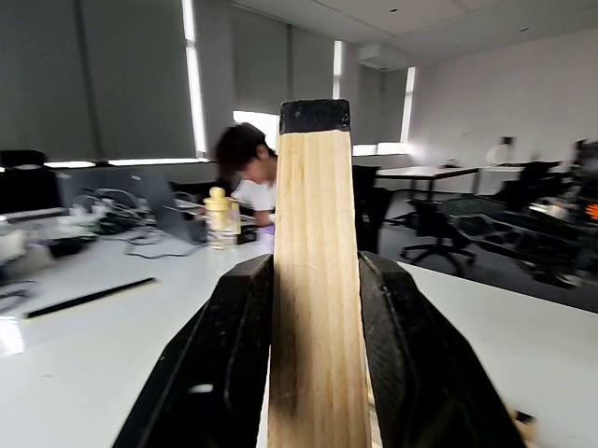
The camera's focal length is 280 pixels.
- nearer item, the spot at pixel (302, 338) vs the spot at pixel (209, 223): the spot at pixel (302, 338)
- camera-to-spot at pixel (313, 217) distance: 9.8 centimeters
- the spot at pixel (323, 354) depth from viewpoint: 8.3 centimeters
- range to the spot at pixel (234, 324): 6.0 centimeters
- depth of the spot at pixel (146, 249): 86.8 centimeters
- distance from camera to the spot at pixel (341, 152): 10.7 centimeters
